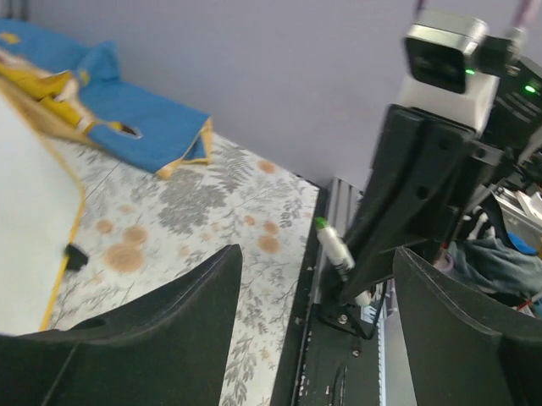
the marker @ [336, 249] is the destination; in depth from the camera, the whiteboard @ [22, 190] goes closer
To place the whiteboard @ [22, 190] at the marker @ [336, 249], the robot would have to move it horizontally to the right in the image.
